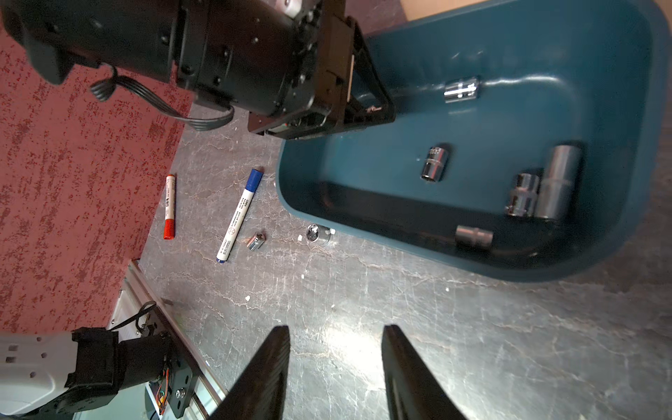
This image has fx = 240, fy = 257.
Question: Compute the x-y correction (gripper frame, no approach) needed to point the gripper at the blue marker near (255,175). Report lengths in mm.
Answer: left 118 mm, down 34 mm

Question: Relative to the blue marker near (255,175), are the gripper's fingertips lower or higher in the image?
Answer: lower

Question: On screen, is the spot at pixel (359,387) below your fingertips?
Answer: yes

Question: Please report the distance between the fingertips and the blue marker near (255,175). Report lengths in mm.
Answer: 304 mm

